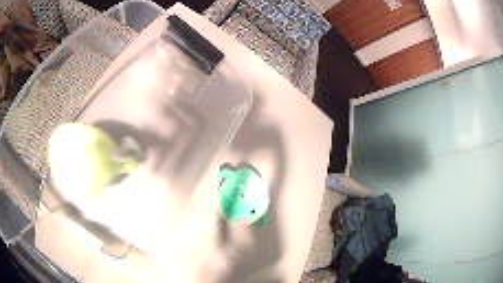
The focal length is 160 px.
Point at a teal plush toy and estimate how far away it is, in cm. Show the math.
Location: (244, 194)
Edge pixels: (220, 194), (269, 194)
Size in pixels = 269 - 220 = 49 px
Real size ≈ 11.3 cm
Distance = focal length × real size / size in pixels = 160 × 11.3 / 49 = 36.9 cm
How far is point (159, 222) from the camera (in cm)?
21.5
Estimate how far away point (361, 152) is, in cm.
211.8
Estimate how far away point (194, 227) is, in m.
0.352
